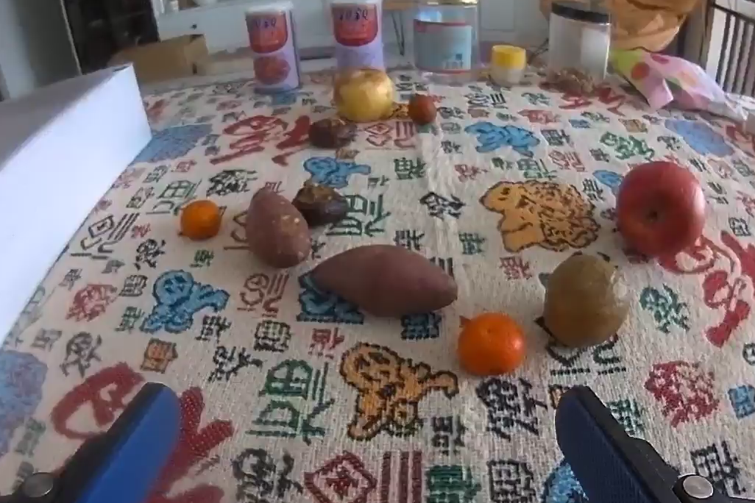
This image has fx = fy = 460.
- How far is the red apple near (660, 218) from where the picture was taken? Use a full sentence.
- Relative to the camera, the red apple near (660, 218) sits at a depth of 25 centimeters.
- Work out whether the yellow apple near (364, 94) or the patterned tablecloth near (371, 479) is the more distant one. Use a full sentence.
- Given the yellow apple near (364, 94) and the patterned tablecloth near (371, 479), the farther one from the lens is the yellow apple.
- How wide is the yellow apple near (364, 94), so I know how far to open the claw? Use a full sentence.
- The width of the yellow apple near (364, 94) is 6 centimeters.
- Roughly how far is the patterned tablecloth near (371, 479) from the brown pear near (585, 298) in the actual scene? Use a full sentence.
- The Euclidean distance from the patterned tablecloth near (371, 479) to the brown pear near (585, 298) measures 13 centimeters.
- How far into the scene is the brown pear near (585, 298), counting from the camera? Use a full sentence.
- From where the picture was taken, the brown pear near (585, 298) is about 21 centimeters away.
